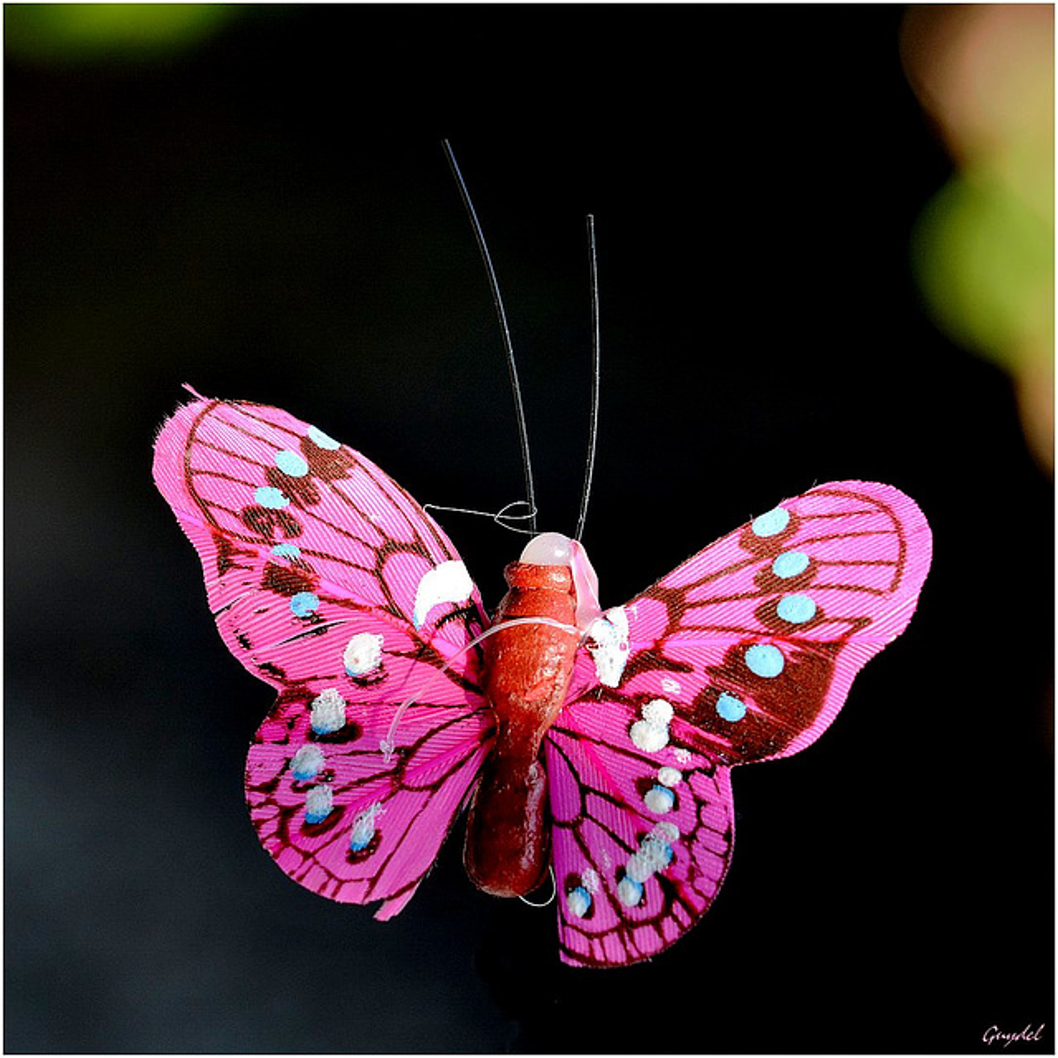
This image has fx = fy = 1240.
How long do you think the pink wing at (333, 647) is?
About 4.8 centimetres.

